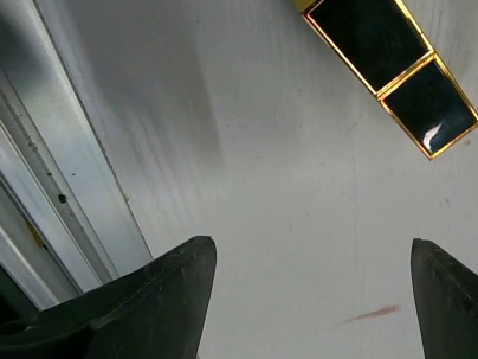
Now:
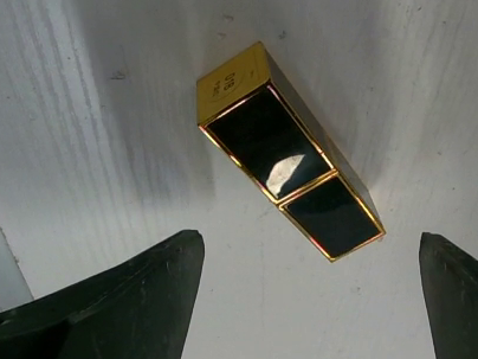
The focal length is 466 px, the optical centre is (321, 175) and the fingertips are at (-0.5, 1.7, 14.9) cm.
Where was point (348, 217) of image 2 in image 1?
[446, 106]
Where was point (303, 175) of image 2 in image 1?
[402, 61]
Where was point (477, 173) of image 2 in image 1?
out of view
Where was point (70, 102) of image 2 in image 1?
[168, 19]
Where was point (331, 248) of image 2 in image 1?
[431, 143]
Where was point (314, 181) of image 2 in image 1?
[412, 67]
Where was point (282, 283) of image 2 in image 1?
[373, 201]
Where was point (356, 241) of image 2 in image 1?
[455, 132]
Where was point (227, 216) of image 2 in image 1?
[318, 133]
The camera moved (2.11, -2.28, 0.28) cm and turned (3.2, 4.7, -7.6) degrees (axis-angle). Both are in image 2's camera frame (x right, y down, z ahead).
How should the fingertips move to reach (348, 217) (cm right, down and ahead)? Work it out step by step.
Same point in image 1: (446, 106)
Lens distortion: small
Without the rotation = (446, 106) rotated by (-3.2, -4.7, 7.6) degrees = (411, 148)
Shift in y = 148 - 217 = -69 px
Pixels from centre = 148 - 175 = -27 px
Depth = (focal length * move down - pixels from centre * move ahead) / shift = (466 * (-2.28) - (-27) * 0.28) / (-69) = (-1062.48 - (-7.56)) / (-69) = -1054.92 / (-69) = 15.3 cm
Right of the camera = (x - centre x) * depth / focal length = (348 - 321) * 15.3 / 466 = 0.9 cm
Down from the camera = (y - centre y) * depth / focal length = (217 - 175) * 15.3 / 466 = 1.4 cm
Offset = (right, down, depth) - fingertips = (0.9, 1.4, 15.3) - (-0.5, 1.7, 14.9) = (1.4, -0.3, 0.4) cm
Between the fingers? yes
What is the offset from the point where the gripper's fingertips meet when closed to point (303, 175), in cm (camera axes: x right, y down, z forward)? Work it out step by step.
Same point in image 1: (402, 61)
Lens distortion: small
Without the rotation = (402, 61) rotated by (-3.2, -4.7, 7.6) degrees = (375, 98)
Shift in y = 98 - 175 = -77 px
Pixels from centre = 98 - 175 = -77 px
Depth = (focal length * move down - pixels from centre * move ahead) / shift = (466 * (-2.28) - (-77) * 0.28) / (-77) = (-1062.48 - (-21.56)) / (-77) = -1040.92 / (-77) = 13.5 cm
Right of the camera = (x - centre x) * depth / focal length = (303 - 321) * 13.5 / 466 = -0.5 cm
Down from the camera = (y - centre y) * depth / focal length = (175 - 175) * 13.5 / 466 = 0.0 cm
Offset = (right, down, depth) - fingertips = (-0.5, 0.0, 13.5) - (-0.5, 1.7, 14.9) = (0.0, -1.7, -1.4) cm
Between the fingers? no
